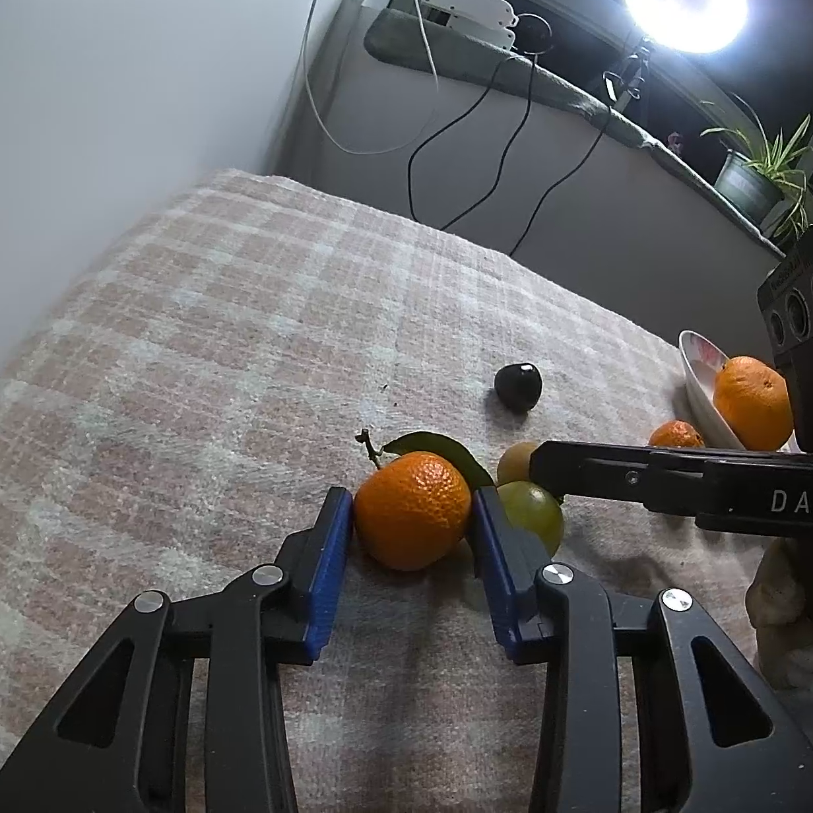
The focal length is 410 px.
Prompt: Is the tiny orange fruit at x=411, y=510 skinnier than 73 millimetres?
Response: yes

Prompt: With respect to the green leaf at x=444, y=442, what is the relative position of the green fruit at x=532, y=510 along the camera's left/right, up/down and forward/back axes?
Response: 29 millimetres right / 23 millimetres down / 7 millimetres back

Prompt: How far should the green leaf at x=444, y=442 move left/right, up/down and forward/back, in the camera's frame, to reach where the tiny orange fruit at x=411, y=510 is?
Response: 11 millimetres left / 15 millimetres down / 29 millimetres back

